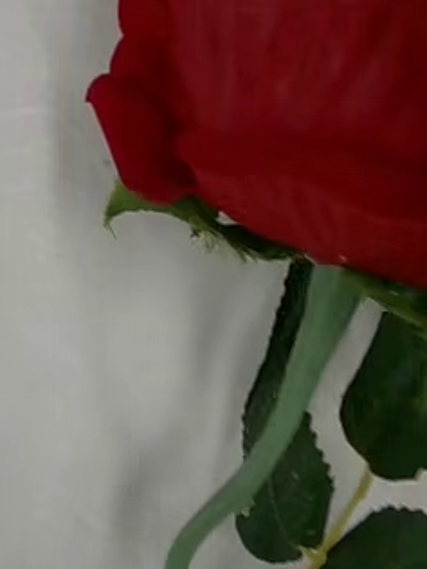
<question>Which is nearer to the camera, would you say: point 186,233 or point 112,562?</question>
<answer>point 186,233</answer>
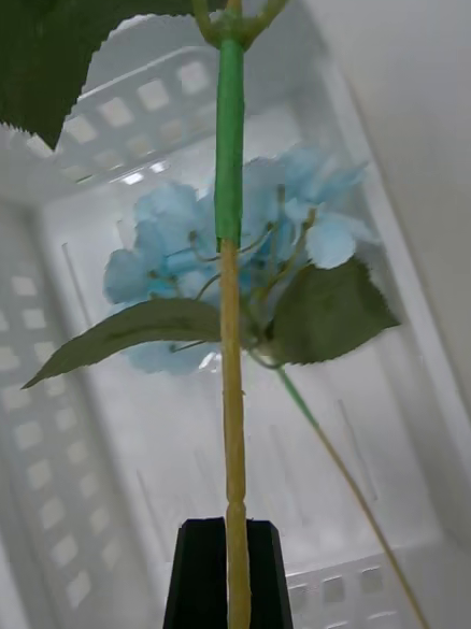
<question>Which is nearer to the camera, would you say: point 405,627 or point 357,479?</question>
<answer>point 405,627</answer>
